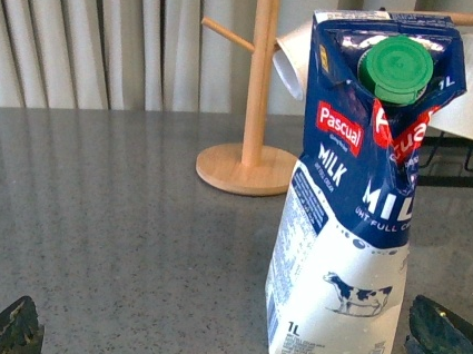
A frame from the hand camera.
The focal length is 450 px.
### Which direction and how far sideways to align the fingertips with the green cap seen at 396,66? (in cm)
From here, 9.1 centimetres to the right.

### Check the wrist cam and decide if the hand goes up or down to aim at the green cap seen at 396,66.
It has to go up to point at the green cap seen at 396,66.

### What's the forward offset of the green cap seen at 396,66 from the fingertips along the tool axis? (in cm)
Roughly 12.8 centimetres ahead of the tips.

